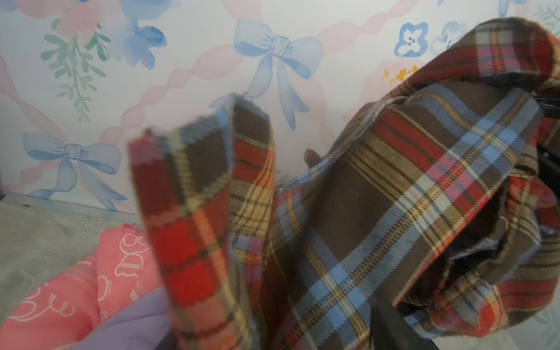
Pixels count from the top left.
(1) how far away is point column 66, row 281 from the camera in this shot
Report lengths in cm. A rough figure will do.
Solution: 33 centimetres
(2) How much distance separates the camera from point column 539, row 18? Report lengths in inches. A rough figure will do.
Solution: 17 inches
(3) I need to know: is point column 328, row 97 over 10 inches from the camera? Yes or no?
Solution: yes
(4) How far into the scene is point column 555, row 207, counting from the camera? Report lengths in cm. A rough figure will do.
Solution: 14 centimetres
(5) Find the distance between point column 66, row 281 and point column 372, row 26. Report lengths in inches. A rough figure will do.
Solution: 21 inches
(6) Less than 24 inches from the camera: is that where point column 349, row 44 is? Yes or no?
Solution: yes
